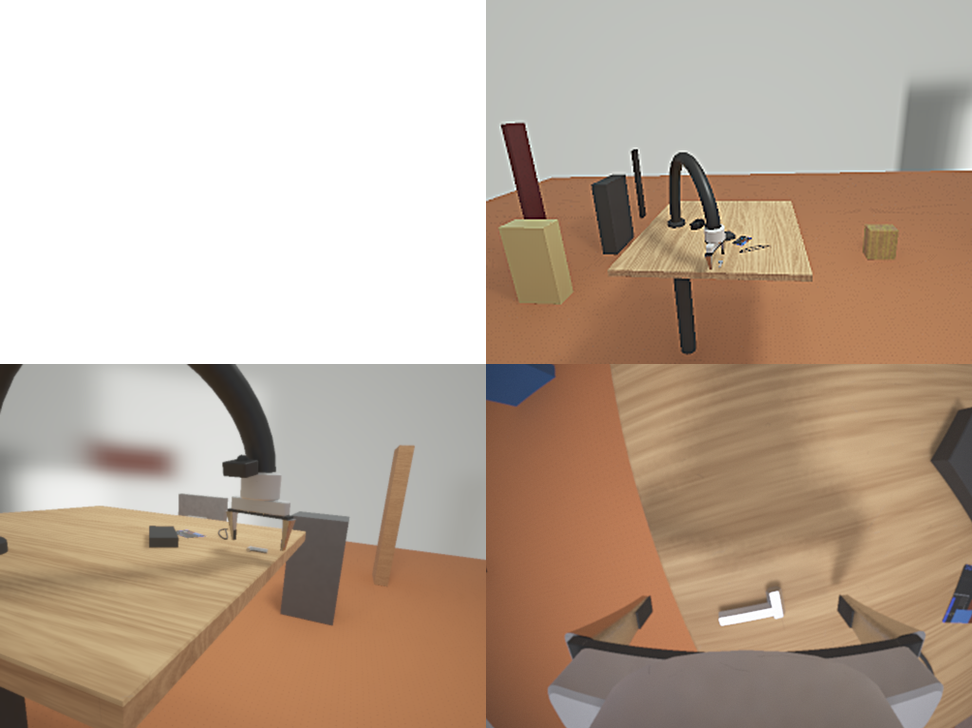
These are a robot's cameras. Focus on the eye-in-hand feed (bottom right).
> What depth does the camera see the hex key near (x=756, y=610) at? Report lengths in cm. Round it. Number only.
15
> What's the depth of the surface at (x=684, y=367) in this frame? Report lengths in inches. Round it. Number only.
5
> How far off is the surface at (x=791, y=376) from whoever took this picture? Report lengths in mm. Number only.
120
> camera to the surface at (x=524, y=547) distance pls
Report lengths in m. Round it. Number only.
1.02
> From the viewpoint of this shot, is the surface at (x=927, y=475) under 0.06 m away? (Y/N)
N.
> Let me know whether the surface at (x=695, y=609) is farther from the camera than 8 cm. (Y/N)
Y.
